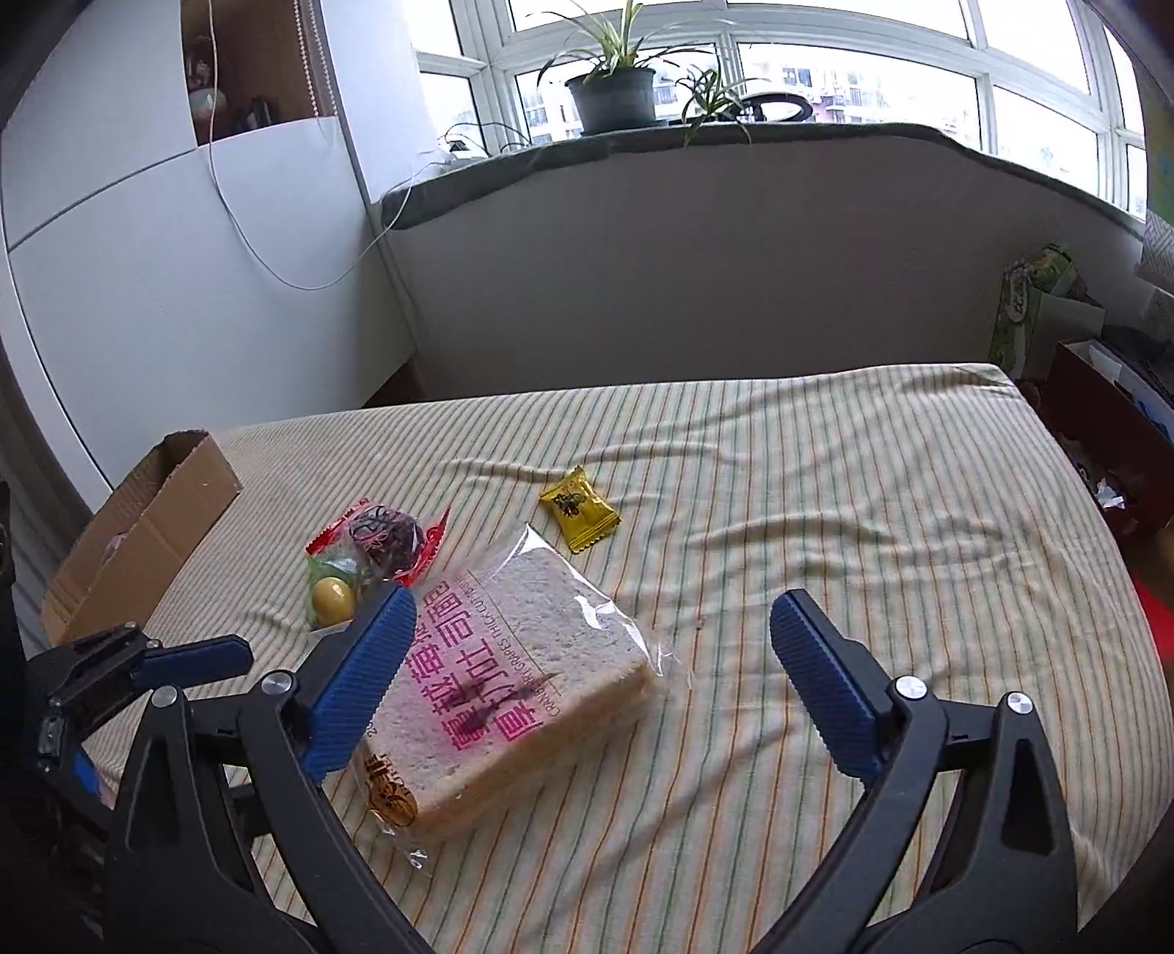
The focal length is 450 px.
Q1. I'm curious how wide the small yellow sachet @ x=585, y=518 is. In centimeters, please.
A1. 2.4

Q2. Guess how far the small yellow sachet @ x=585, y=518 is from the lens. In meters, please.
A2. 0.222

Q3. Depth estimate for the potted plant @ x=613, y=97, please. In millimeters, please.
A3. 528

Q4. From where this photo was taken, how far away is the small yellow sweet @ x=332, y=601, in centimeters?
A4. 19.4

